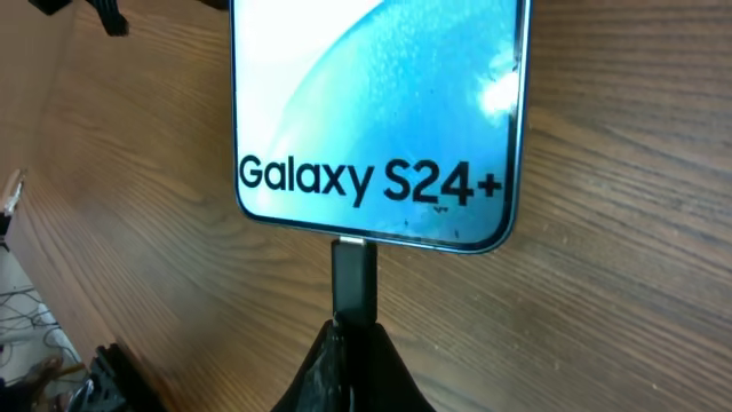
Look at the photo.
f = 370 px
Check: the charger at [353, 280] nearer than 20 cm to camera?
Yep.
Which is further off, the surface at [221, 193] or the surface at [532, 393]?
The surface at [221, 193].
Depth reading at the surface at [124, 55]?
~50.0 cm.
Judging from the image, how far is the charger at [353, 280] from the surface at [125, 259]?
~44.8 cm.
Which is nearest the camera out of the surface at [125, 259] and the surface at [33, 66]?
The surface at [125, 259].
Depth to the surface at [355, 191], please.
~8.2 cm.
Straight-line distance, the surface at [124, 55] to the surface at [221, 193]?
~30.2 cm.
